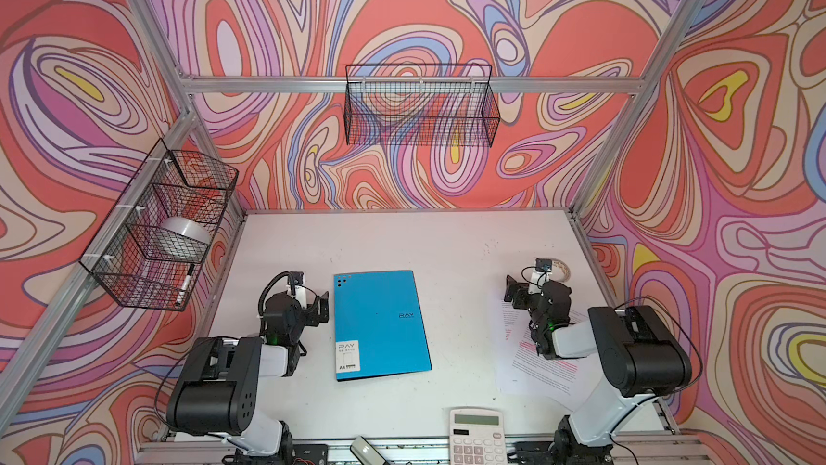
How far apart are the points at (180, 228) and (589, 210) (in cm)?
123.4
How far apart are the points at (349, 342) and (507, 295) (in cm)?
42.7
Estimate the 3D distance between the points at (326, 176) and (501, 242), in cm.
61.7
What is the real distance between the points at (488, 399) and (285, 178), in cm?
89.5
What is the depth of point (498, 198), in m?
1.26
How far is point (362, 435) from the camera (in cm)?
77.7
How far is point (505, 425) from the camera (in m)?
0.80
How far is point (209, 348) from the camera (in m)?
0.50
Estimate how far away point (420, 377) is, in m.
0.88
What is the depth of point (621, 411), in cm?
55.1
